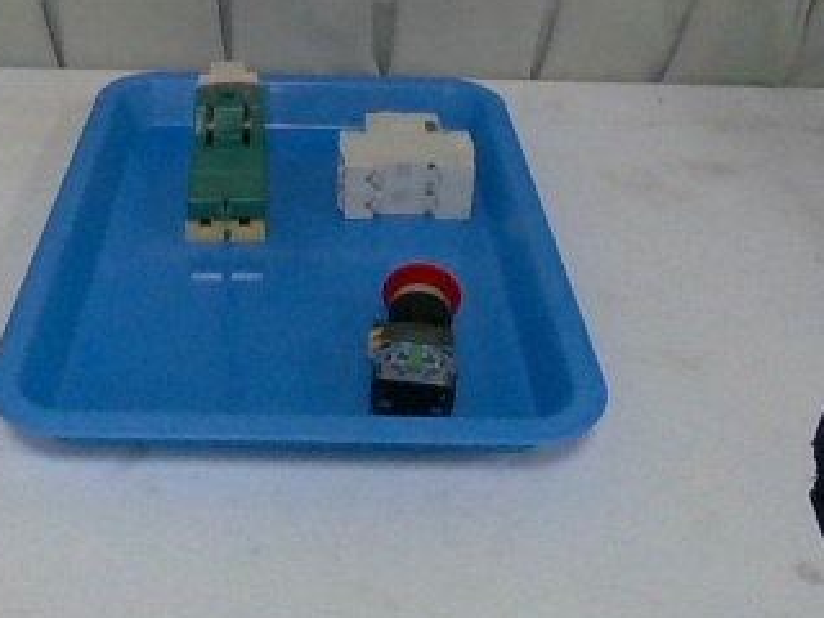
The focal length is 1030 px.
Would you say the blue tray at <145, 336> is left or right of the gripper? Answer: left
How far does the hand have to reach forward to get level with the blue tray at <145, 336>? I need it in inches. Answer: 12.5
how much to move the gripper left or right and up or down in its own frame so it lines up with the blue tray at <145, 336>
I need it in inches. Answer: left by 3.1 and down by 10.1
